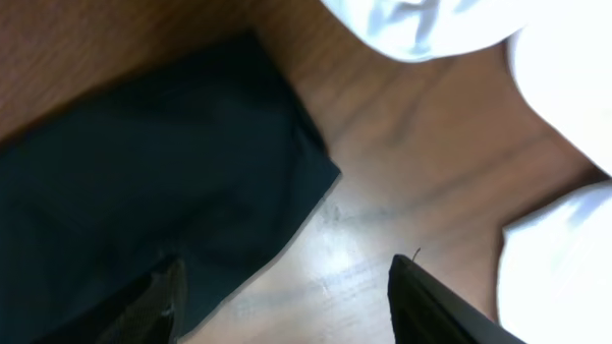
The distance from the camera to the cuff at (168, 181) comes out to 159 mm.
The side offset from the fingertips to the cuff at (168, 181) works out to 58 mm left.
